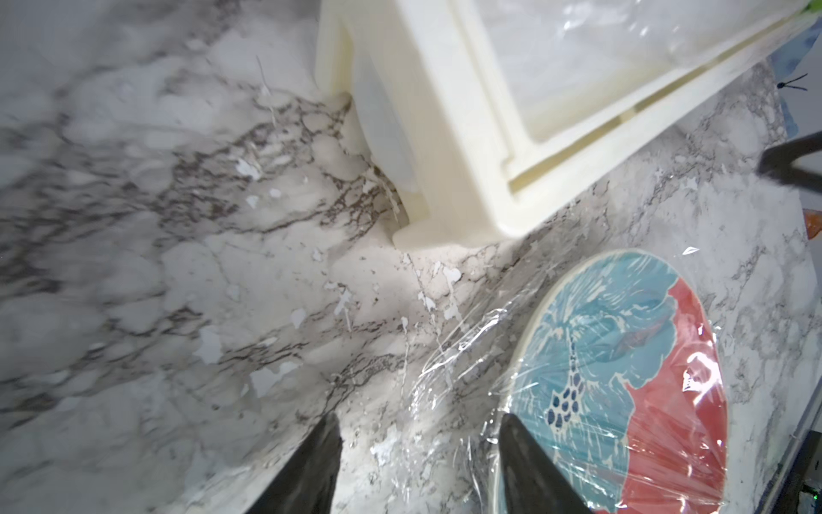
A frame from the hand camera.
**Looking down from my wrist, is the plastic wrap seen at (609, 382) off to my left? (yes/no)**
No

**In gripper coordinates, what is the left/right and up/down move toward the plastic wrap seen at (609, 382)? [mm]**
124 millimeters right, 59 millimeters down

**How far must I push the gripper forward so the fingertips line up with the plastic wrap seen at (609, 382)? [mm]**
69 millimeters

